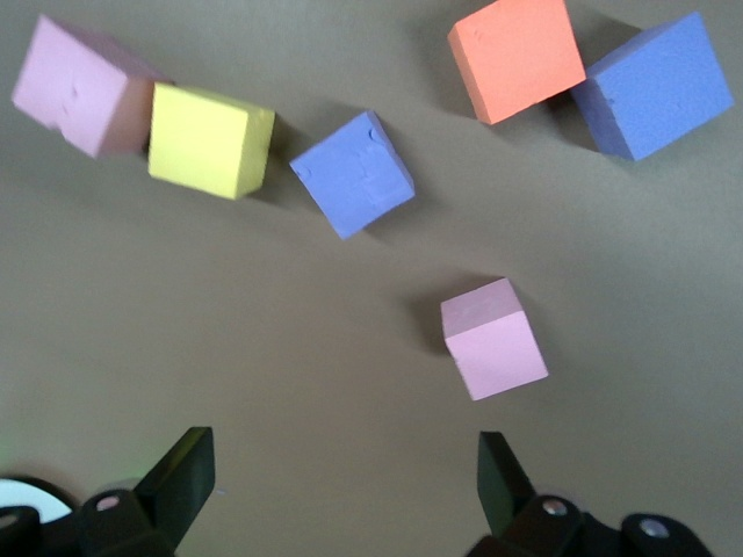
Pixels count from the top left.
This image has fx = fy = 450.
**Question:** A pointer held at the yellow block @ x=210, y=139 should indicate the pink block @ x=491, y=342. Which way in the image does it aim horizontally, right or left? Format: JSON
**Answer:** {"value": "right"}

**Question:** Which side of the yellow block @ x=210, y=139, left or right in the camera view, faces away from the pink block @ x=491, y=342? Format: JSON
**Answer:** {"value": "left"}

